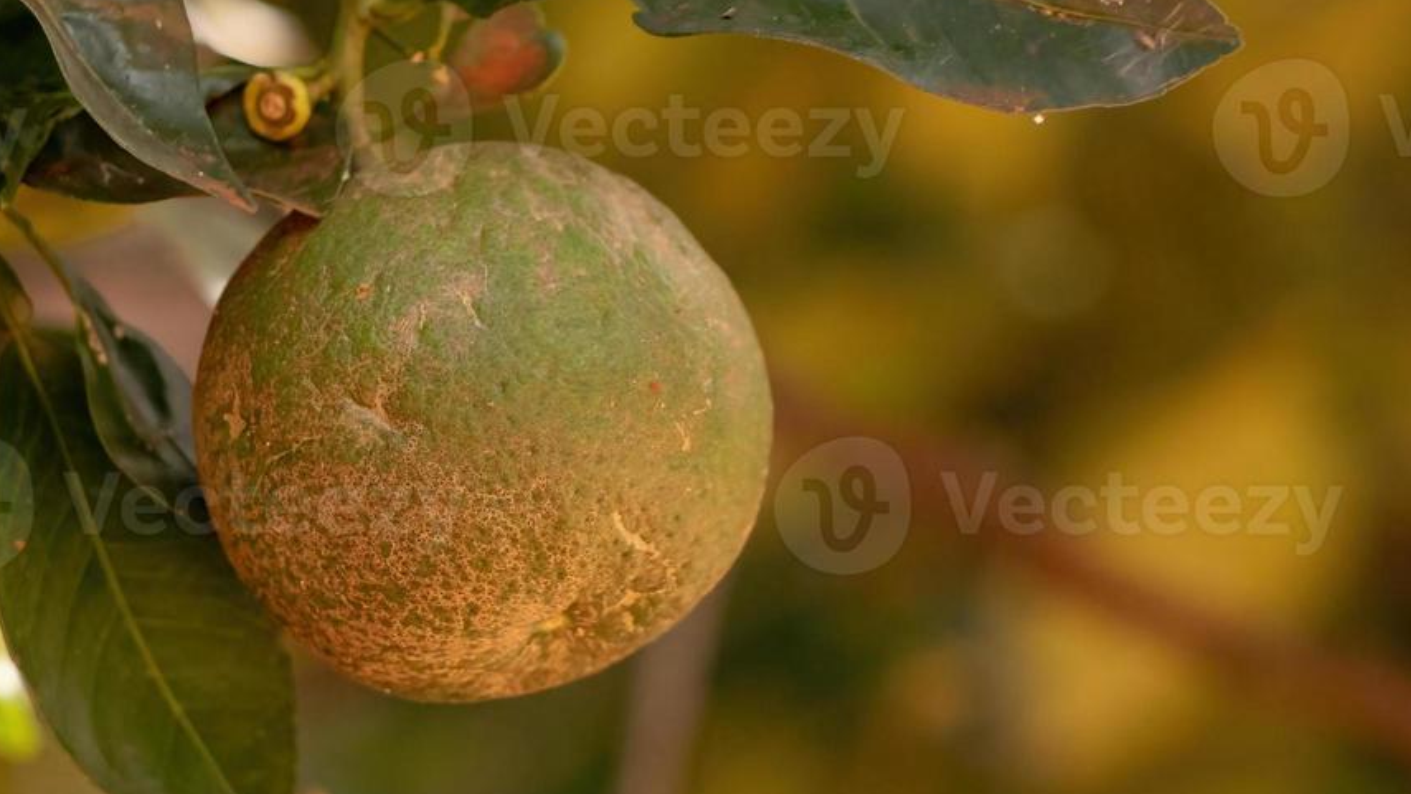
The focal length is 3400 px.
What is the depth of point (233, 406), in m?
0.408
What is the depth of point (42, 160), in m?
0.423
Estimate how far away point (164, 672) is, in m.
0.436
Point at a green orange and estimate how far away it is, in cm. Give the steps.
Position in the image: (482, 421)
Edge pixels: (207, 484), (759, 359)
Size in pixels = √((759 − 207)² + (484 − 359)²) = 566 px
Actual size ≈ 6.7 cm
Distance from the camera = focal length × actual size ÷ size in pixels = 3400 × 6.7 ÷ 566 = 40.2 cm
